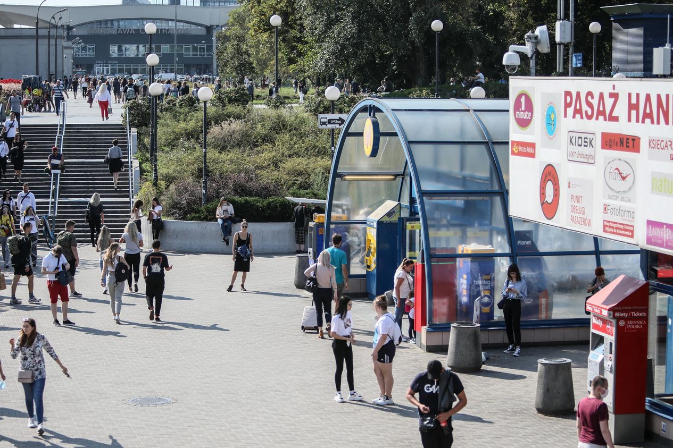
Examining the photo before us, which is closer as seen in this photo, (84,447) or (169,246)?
(84,447)

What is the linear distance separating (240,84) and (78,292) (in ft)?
119

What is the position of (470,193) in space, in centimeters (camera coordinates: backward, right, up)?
(-1777, 231, 53)

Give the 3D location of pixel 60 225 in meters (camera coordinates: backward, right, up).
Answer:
(-30.63, -8.29, -0.03)

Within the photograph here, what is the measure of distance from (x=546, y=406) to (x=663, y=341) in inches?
72.7

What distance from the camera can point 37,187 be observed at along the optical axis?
33.5 meters

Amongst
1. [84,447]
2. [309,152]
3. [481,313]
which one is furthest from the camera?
[309,152]

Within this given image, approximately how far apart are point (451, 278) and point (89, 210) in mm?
14275

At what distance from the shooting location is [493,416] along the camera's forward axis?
13424mm

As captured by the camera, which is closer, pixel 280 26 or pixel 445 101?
pixel 445 101

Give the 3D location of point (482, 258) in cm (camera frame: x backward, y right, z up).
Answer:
(-1752, 250, -58)

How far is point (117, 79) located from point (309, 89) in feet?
49.5

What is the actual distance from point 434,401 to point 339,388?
403 centimetres

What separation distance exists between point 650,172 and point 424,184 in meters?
7.41

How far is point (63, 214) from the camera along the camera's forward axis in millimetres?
31274

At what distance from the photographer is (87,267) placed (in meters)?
25.9

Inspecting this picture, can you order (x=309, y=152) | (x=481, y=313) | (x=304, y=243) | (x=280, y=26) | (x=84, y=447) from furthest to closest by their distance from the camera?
1. (x=280, y=26)
2. (x=309, y=152)
3. (x=304, y=243)
4. (x=481, y=313)
5. (x=84, y=447)

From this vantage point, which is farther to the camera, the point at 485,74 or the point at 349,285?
the point at 485,74

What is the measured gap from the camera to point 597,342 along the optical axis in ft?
42.6

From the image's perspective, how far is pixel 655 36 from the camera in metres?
42.6

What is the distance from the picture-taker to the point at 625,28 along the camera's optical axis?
42802 millimetres

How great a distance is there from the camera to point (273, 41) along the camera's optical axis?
2748 inches

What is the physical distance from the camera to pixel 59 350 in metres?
16.9
